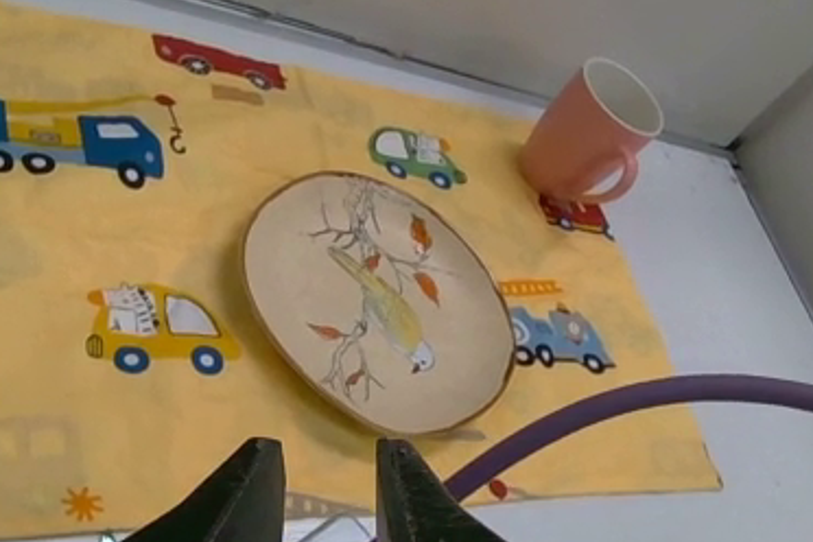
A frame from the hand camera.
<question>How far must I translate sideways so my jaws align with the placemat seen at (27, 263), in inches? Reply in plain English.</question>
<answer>The lateral offset of the placemat seen at (27, 263) from the gripper fingertips is 6.8in to the left.</answer>
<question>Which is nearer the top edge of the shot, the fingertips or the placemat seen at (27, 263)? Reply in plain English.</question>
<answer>The placemat seen at (27, 263) is nearer the top of the shot than the fingertips.</answer>
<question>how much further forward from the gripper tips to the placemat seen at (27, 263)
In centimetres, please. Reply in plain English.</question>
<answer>For the fingertips to be even with the placemat seen at (27, 263), the arm must advance 25.1cm.</answer>
